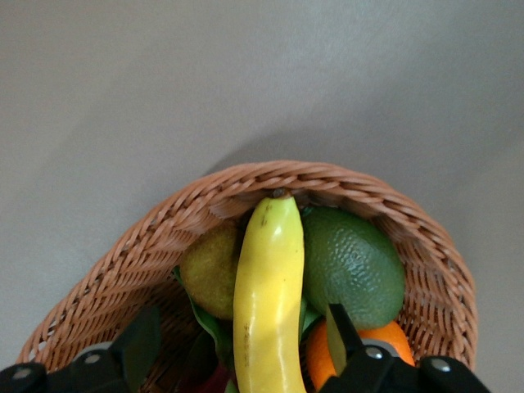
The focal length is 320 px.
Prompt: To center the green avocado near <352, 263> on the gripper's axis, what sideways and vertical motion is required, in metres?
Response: Right: 0.063m, then up: 0.019m.

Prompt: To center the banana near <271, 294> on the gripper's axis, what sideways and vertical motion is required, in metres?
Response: Right: 0.015m, then up: 0.007m.

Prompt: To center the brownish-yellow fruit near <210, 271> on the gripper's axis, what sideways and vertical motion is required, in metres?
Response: Left: 0.023m, then up: 0.008m.

